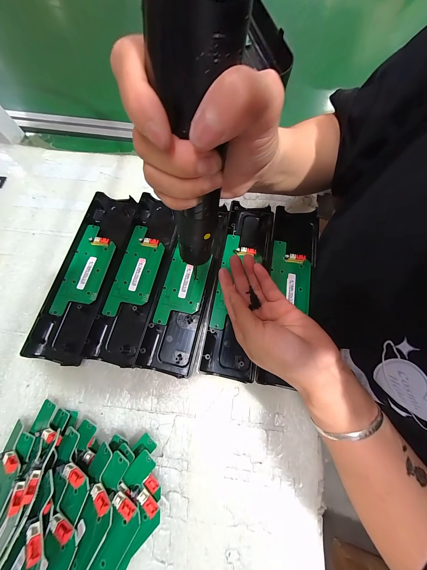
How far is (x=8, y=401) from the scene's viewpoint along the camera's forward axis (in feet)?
0.817

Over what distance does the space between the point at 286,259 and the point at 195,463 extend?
270 millimetres

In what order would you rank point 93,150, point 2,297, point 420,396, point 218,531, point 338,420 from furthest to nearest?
point 93,150 → point 2,297 → point 218,531 → point 338,420 → point 420,396

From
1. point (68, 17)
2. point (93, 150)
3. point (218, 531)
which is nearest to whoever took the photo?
point (218, 531)

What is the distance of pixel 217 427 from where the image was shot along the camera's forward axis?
9.33 inches

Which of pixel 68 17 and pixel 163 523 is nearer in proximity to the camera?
pixel 163 523

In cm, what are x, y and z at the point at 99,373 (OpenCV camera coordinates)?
(-14.2, 11.0, 25.6)

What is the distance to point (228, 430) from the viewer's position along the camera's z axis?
0.237 metres

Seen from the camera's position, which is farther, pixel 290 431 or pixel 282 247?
pixel 282 247

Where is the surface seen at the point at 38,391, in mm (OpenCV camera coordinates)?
(-215, 130, 252)

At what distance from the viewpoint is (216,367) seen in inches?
9.99

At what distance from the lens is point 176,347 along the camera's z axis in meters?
0.263

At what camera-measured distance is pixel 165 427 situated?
0.238 meters

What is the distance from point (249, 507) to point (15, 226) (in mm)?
493

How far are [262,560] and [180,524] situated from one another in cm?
8.5

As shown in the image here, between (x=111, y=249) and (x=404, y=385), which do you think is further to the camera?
(x=111, y=249)

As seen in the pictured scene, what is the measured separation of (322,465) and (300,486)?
0.104 feet

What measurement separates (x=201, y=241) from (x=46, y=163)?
15.34 inches

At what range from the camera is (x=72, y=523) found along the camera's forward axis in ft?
0.581

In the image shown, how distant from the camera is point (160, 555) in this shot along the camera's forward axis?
20.4cm

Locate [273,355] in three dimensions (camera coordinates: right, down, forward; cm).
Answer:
(5.0, 6.0, 17.3)

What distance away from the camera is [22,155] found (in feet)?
1.228

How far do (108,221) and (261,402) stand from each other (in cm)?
33.5
